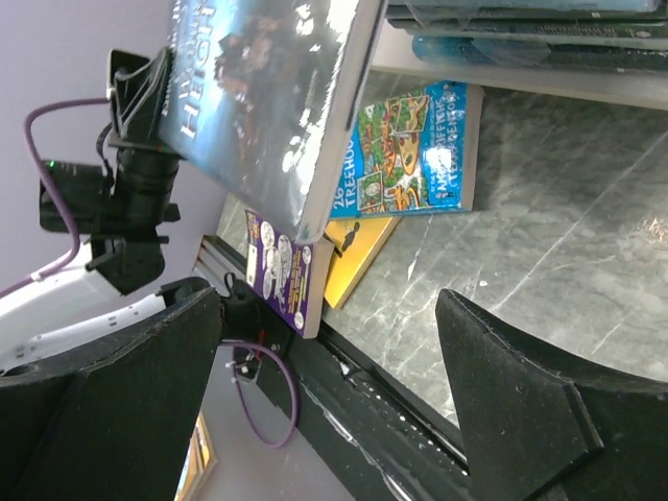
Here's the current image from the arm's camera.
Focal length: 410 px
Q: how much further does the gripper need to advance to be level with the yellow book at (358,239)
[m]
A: 0.247 m forward.
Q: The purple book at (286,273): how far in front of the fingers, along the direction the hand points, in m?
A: 0.256 m ahead.
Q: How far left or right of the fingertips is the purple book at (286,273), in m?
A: It comes to 0.074 m to the left.
